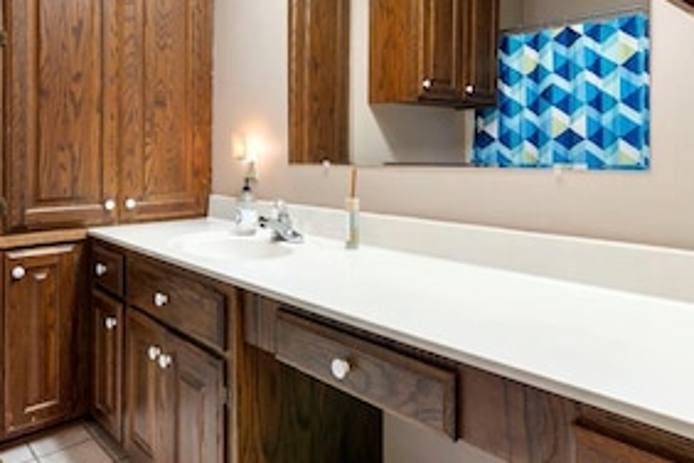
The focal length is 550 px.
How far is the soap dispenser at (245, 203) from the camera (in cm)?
211.5
